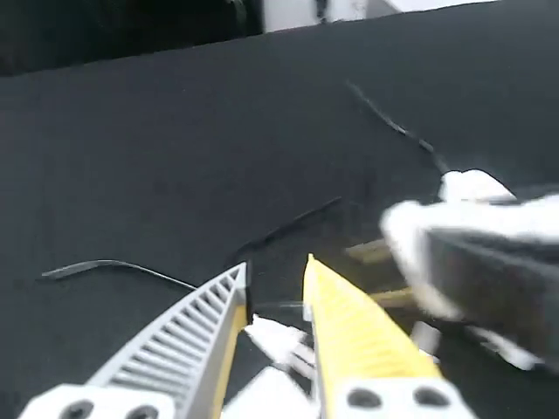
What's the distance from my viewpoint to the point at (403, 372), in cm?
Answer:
8.0 cm
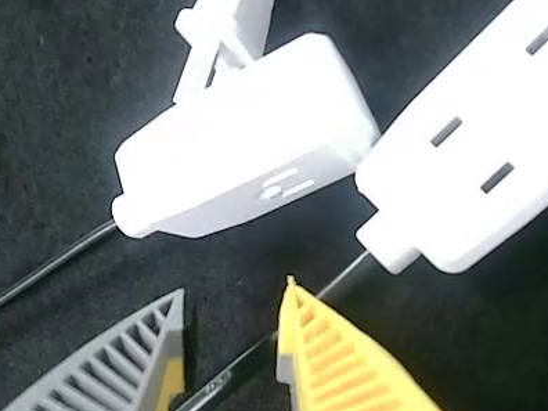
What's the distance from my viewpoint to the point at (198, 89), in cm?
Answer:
13.3 cm
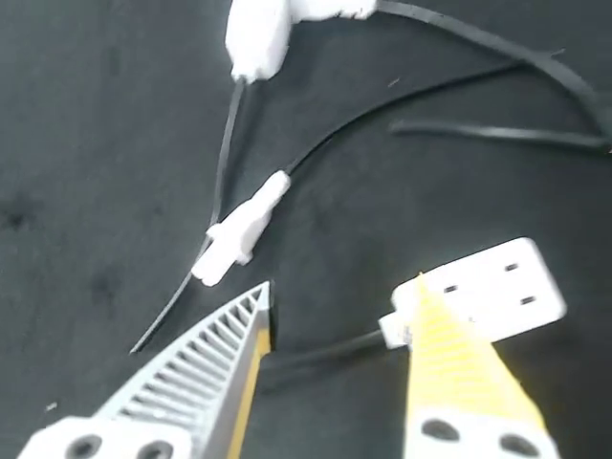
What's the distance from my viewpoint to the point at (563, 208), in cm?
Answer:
17.3 cm
